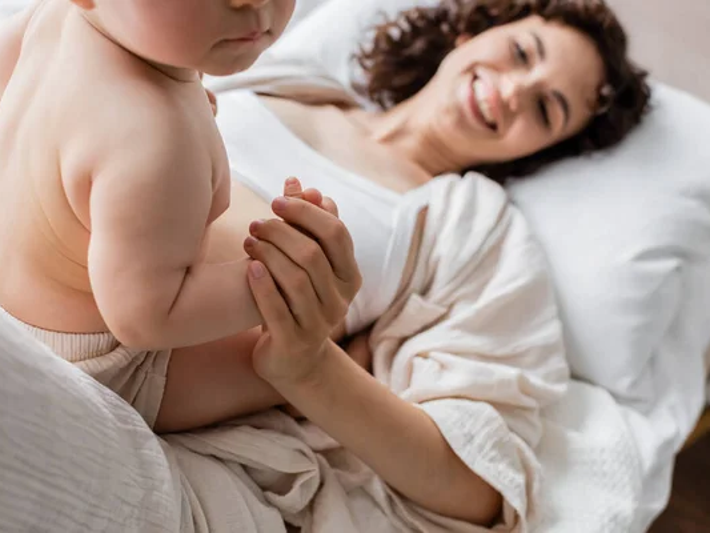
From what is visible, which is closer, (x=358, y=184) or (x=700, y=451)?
(x=358, y=184)

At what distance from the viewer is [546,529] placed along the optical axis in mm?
811

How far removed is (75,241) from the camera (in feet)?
1.70

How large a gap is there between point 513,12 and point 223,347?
2.73 feet

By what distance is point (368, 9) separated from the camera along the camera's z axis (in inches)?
52.2

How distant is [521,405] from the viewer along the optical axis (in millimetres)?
851

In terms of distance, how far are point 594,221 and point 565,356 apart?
8.0 inches

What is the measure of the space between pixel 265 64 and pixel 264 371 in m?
0.66

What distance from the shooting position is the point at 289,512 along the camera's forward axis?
0.72m

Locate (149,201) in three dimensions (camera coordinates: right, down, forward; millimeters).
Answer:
(-129, -41, 460)

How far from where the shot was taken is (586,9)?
113cm

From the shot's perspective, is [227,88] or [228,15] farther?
[227,88]

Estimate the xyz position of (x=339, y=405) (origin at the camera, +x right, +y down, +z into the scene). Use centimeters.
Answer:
(-2, 14, 71)

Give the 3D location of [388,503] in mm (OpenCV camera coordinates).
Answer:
(35, 250, 767)

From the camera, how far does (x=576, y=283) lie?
104 cm

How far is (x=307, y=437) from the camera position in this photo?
776 millimetres

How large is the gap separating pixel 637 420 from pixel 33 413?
82cm

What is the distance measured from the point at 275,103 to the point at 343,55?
259 millimetres

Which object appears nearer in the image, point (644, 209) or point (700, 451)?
point (644, 209)

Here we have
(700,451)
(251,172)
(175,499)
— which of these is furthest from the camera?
(700,451)

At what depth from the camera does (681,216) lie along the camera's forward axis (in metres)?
1.06

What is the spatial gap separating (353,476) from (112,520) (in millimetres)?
334

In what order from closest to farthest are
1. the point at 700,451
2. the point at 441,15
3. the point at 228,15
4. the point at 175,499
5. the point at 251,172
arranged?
the point at 228,15, the point at 175,499, the point at 251,172, the point at 441,15, the point at 700,451
